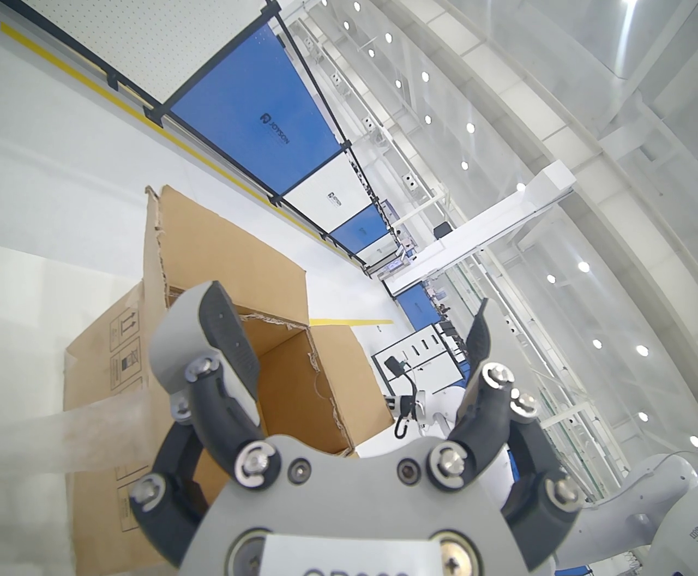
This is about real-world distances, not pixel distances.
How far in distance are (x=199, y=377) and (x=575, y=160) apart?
645.5 cm

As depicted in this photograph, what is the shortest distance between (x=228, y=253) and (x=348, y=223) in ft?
12.935

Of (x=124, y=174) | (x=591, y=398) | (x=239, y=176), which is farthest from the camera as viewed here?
(x=591, y=398)

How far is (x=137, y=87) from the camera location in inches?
64.73

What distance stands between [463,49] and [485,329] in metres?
7.222

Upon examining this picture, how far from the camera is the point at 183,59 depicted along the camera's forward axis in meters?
1.637

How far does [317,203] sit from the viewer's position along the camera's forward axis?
3.438 metres

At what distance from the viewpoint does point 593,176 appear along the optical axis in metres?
4.404

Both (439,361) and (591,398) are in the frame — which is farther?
(591,398)

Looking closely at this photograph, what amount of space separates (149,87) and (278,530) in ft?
8.526

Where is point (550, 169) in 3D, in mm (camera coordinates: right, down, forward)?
(3441, -2082, 4389)

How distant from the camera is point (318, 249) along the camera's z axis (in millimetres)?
3707

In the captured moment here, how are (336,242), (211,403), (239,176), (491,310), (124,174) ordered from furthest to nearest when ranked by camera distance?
(336,242), (239,176), (124,174), (491,310), (211,403)

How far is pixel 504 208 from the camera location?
16.484ft

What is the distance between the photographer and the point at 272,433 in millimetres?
481

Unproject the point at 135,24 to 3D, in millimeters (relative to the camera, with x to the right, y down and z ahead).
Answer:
(-1294, -1561, 1354)

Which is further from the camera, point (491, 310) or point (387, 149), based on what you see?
point (387, 149)

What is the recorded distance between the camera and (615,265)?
4.697 m

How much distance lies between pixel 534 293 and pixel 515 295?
430mm

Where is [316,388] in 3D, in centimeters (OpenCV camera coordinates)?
(-6.9, 18.2, 47.4)

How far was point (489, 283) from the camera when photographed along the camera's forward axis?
695.4 cm

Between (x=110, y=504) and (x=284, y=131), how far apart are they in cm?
277.2

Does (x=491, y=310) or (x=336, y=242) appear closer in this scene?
(x=491, y=310)
